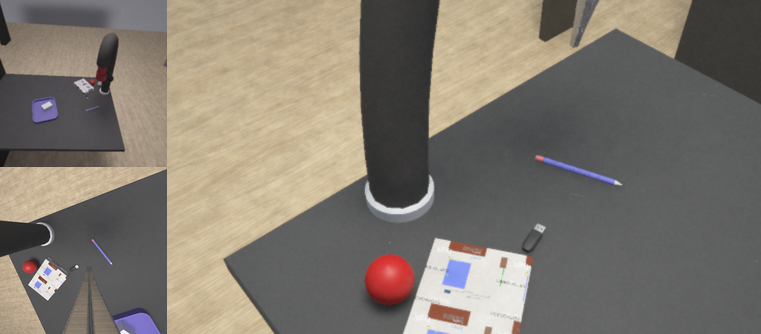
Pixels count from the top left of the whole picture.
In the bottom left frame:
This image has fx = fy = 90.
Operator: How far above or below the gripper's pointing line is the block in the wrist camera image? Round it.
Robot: Down: 34 centimeters.
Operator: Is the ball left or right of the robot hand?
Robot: Left.
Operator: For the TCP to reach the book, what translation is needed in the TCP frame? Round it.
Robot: Left: 17 centimeters, down: 15 centimeters, forward: 20 centimeters.
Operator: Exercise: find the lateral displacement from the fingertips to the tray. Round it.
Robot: Right: 22 centimeters.
